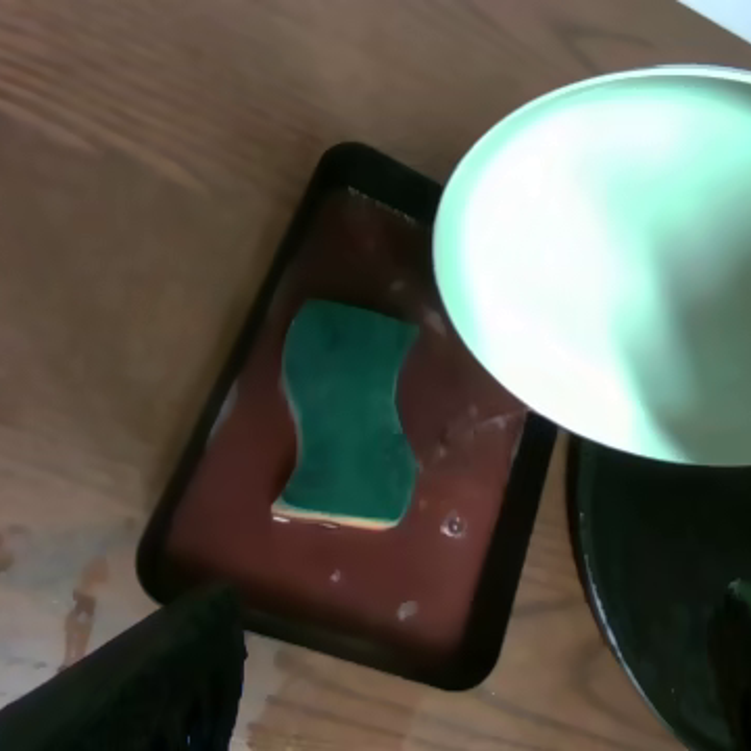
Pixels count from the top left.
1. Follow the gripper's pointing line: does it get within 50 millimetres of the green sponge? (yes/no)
No
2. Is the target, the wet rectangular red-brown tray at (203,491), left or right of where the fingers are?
Left
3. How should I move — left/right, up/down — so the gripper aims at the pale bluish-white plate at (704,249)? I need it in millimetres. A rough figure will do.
Right: 82 millimetres, then up: 6 millimetres
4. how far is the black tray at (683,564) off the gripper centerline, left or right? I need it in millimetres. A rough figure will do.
Right: 139 millimetres
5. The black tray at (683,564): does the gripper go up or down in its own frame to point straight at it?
Down
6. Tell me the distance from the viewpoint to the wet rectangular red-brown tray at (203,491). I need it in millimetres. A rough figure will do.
352 millimetres
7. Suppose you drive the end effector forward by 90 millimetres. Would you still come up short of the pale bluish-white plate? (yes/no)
Yes
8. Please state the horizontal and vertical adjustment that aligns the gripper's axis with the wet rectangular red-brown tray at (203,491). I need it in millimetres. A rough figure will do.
Left: 143 millimetres, then down: 136 millimetres
